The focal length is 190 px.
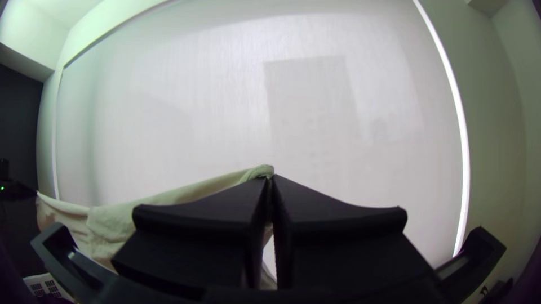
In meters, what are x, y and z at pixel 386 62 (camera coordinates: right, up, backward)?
(0.343, 0.200, -0.478)

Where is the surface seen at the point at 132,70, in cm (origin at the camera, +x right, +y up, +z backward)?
(-50.1, 21.5, -54.6)

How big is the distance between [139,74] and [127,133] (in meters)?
0.208

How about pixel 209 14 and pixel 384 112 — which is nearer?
pixel 384 112

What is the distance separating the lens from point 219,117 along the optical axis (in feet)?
1.617

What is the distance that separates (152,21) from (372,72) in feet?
2.667

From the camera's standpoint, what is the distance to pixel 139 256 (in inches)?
1.09

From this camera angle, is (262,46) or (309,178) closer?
(309,178)

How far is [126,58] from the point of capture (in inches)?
22.02

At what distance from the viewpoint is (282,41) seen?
1.674 feet

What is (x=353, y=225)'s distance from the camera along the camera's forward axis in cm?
3.7

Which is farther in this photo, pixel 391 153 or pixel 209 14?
pixel 209 14

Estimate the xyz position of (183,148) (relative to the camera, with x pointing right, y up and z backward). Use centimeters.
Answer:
(-23.7, -5.4, -48.9)

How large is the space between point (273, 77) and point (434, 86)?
0.532m

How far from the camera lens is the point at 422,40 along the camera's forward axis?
0.479 meters

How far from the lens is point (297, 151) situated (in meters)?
0.466

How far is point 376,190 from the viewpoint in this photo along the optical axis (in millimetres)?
435

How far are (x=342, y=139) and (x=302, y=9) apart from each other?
419 millimetres

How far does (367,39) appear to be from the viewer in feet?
1.611

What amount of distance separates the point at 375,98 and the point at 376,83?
0.157ft

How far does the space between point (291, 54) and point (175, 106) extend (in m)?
0.360
